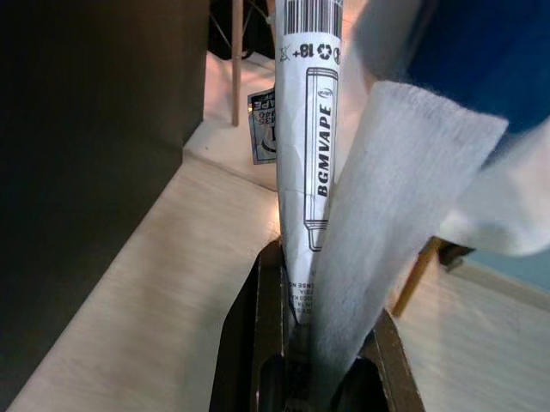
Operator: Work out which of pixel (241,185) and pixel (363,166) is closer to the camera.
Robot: Pixel (363,166)
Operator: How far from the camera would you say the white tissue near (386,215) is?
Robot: 67 mm
